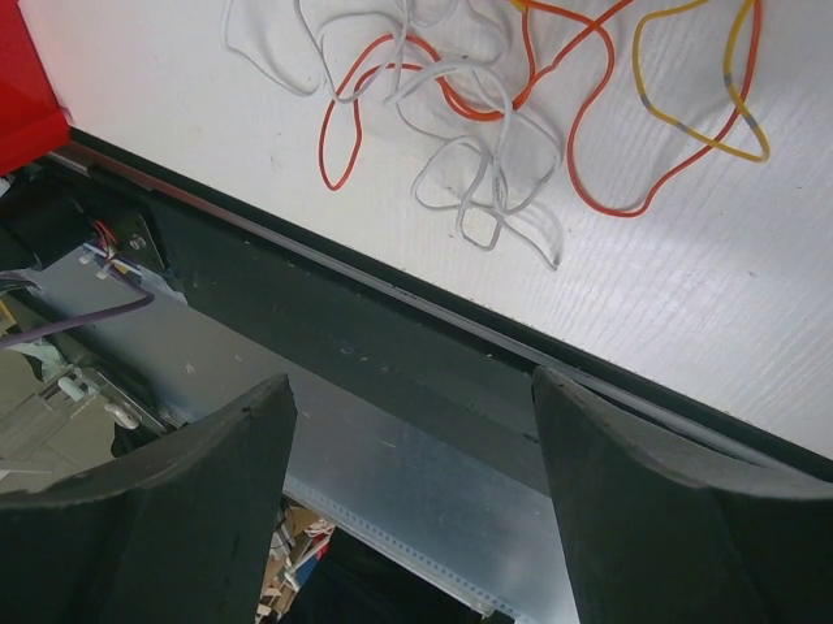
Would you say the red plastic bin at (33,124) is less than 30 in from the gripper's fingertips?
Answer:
Yes
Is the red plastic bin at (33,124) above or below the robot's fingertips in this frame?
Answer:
Above
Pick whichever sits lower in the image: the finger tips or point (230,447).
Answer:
Point (230,447)
